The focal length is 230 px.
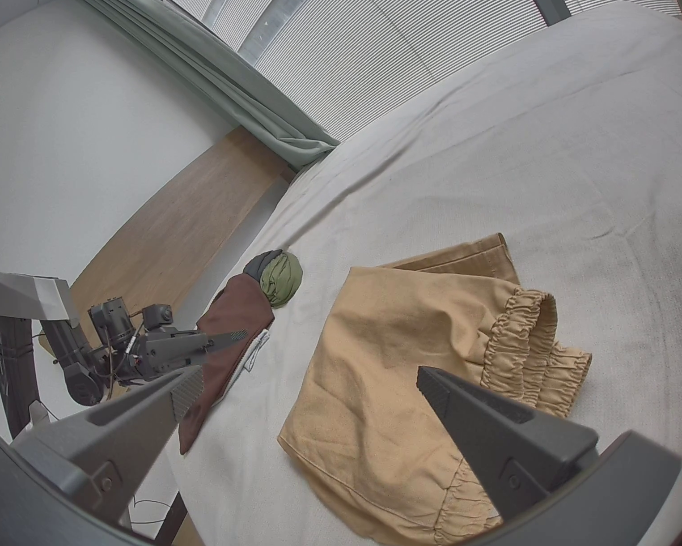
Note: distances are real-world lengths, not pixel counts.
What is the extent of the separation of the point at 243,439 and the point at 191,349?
0.546 feet

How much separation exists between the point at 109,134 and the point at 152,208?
47.8 centimetres

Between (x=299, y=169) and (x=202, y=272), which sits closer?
(x=202, y=272)

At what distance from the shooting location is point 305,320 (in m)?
0.390

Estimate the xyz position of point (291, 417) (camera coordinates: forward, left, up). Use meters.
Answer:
(0.222, 0.048, -0.154)

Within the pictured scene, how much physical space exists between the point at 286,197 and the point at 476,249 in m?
1.027

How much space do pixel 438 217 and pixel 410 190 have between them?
0.115 m

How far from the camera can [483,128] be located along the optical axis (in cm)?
36.3

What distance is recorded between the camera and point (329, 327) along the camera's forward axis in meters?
0.267

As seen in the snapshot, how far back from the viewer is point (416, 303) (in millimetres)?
209

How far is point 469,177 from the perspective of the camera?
1.050ft

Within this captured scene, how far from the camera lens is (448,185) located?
0.343m

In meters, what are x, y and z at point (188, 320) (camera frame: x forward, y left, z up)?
(0.819, 0.614, -0.205)

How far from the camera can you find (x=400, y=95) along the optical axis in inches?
36.18

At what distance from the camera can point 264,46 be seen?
2.689ft

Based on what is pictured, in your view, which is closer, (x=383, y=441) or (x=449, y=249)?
(x=383, y=441)

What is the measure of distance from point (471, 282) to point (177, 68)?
5.417 ft

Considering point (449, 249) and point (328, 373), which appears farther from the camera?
point (449, 249)

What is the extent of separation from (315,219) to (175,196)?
719 mm

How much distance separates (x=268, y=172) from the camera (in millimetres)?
1221

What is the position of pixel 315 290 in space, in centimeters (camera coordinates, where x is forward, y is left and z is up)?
(42.5, 4.7, -3.2)

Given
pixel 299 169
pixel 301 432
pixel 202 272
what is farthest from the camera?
pixel 299 169

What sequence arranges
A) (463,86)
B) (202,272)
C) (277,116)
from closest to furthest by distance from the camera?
(463,86) → (202,272) → (277,116)
